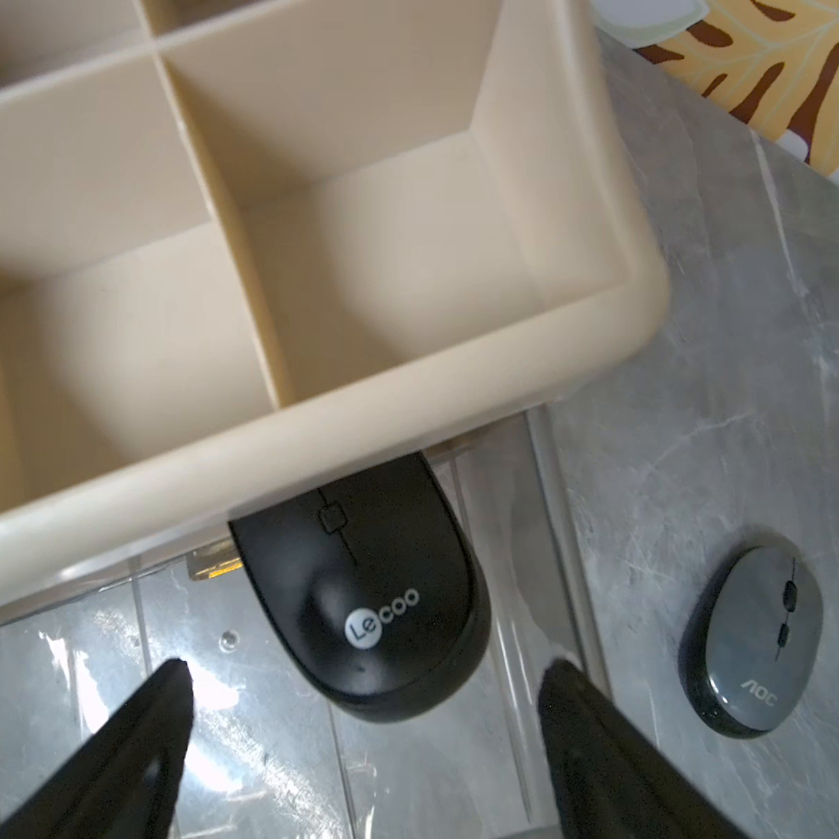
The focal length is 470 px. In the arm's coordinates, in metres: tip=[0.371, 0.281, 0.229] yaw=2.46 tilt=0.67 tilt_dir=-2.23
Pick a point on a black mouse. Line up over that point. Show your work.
Black mouse: at (370, 603)
Where the gripper would land: (368, 654)
Offset right in the picture ≈ 0.000 m
Offset up in the picture ≈ 0.011 m
Picture right, in the arm's axes = (cos(yaw), sin(yaw)) = (cos(2.46), sin(2.46)) = (-0.777, 0.630)
Picture up, in the arm's axes = (-sin(yaw), cos(yaw)) = (-0.630, -0.777)
Move = offset right * picture right + offset up * picture up = 0.000 * (-0.777, 0.630) + 0.011 * (-0.630, -0.777) = (-0.007, -0.009) m
New position = tip + move = (0.371, 0.281) + (-0.007, -0.009) = (0.364, 0.272) m
Length of the move = sqrt((-0.007)^2 + (-0.009)^2) = 0.011 m
Lined up to begin with (within 0.02 m)? 0.011 < 0.02, so yes
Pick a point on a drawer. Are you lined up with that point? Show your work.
Drawer: at (101, 654)
Where the gripper would land: (368, 654)
Offset right in the picture ≈ -0.177 m
Offset up in the picture ≈ -0.050 m
Picture right, in the arm's axes = (cos(yaw), sin(yaw)) = (cos(2.46), sin(2.46)) = (-0.777, 0.630)
Picture up, in the arm's axes = (-sin(yaw), cos(yaw)) = (-0.630, -0.777)
Move = offset right * picture right + offset up * picture up = -0.177 * (-0.777, 0.630) + (-0.050) * (-0.630, -0.777) = (0.169, -0.073) m
New position = tip + move = (0.371, 0.281) + (0.169, -0.073) = (0.540, 0.208) m
Length of the move = sqrt(0.169^2 + (-0.073)^2) = 0.184 m
Lined up (within 0.02 m)? 0.184 >= 0.02, so no
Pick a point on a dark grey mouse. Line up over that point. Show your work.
Dark grey mouse: at (751, 638)
Where the gripper would land: (368, 654)
Offset right in the picture ≈ 0.215 m
Offset up in the picture ≈ -0.030 m (measured parallel to the ground, though from here the point appears above the landing spot)
Picture right, in the arm's axes = (cos(yaw), sin(yaw)) = (cos(2.46), sin(2.46)) = (-0.777, 0.630)
Picture up, in the arm's axes = (-sin(yaw), cos(yaw)) = (-0.630, -0.777)
Move = offset right * picture right + offset up * picture up = 0.215 * (-0.777, 0.630) + (-0.030) * (-0.630, -0.777) = (-0.148, 0.159) m
New position = tip + move = (0.371, 0.281) + (-0.148, 0.159) = (0.223, 0.440) m
Length of the move = sqrt((-0.148)^2 + 0.159^2) = 0.217 m
Lined up to begin with (within 0.02 m)? 0.217 >= 0.02, so no
